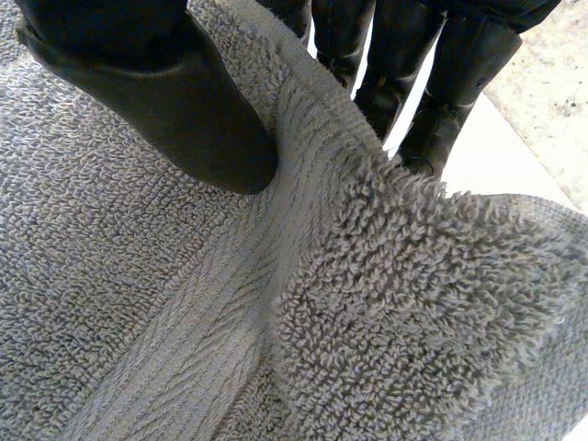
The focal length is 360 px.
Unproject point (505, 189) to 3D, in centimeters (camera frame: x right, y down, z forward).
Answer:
(27.6, -3.6, 46.2)

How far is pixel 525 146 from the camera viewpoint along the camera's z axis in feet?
1.819

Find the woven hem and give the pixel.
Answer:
[277,277]

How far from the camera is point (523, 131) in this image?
1.829ft

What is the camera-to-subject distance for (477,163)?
18.25 inches

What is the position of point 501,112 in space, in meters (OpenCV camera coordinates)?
(0.336, -0.168, 0.574)

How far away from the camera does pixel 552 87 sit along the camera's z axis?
0.518 metres

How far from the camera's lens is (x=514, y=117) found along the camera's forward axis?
561 millimetres

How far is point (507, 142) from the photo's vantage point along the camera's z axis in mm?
535

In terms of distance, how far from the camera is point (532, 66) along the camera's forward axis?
1.737 ft

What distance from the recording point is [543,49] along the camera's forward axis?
516mm
